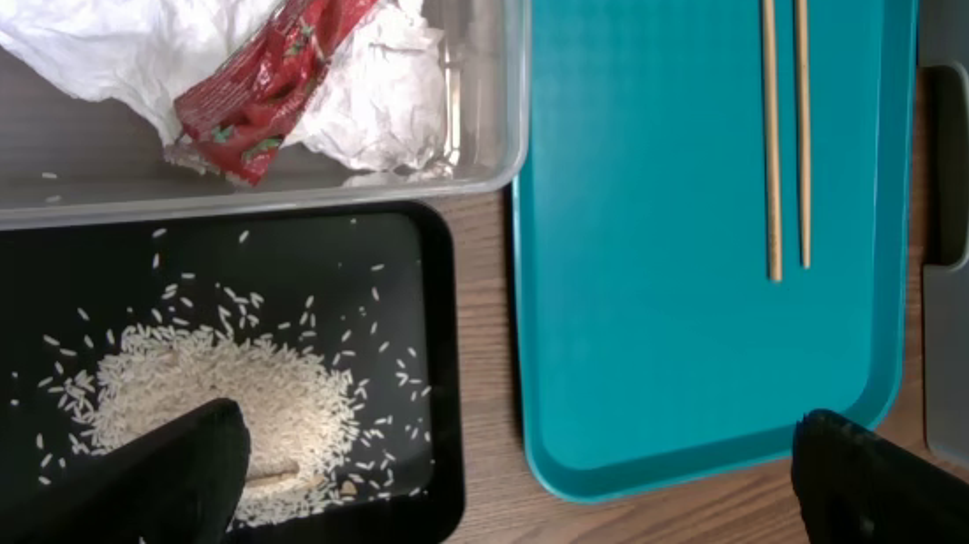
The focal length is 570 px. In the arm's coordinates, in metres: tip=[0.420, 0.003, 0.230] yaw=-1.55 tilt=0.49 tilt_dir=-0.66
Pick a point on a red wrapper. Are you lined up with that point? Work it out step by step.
Red wrapper: pixel (242, 110)
Going straight down, the gripper lands at: (386, 256)
Error right in the image ≈ -0.065 m
Error up in the image ≈ 0.071 m
Image right, in the arm's axes = (cos(yaw), sin(yaw)) = (cos(-1.55), sin(-1.55)) = (0.021, -1.000)
Image up, in the arm's axes = (-sin(yaw), cos(yaw)) = (1.000, 0.021)
Move = error right · image right + error up · image up = -0.065 · (0.021, -1.000) + 0.071 · (1.000, 0.021) = (0.070, 0.066) m
New position = tip + move = (0.420, 0.003) + (0.070, 0.066) = (0.490, 0.069) m
Length of the move = √(0.070² + 0.066²) = 0.096 m
Lined up (within 0.02 m)? 0.096 ≥ 0.02, so no
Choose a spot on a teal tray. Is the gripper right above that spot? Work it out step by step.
Teal tray: pixel (684, 356)
Going straight down, the gripper lands at: (386, 256)
Error right in the image ≈ 0.197 m
Error up in the image ≈ -0.074 m
Image right, in the arm's axes = (cos(yaw), sin(yaw)) = (cos(-1.55), sin(-1.55)) = (0.021, -1.000)
Image up, in the arm's axes = (-sin(yaw), cos(yaw)) = (1.000, 0.021)
Move = error right · image right + error up · image up = 0.197 · (0.021, -1.000) + (-0.074) · (1.000, 0.021) = (-0.070, -0.199) m
New position = tip + move = (0.420, 0.003) + (-0.070, -0.199) = (0.350, -0.196) m
Length of the move = √((-0.070)² + (-0.199)²) = 0.211 m
Lined up (within 0.02 m)? 0.211 ≥ 0.02, so no
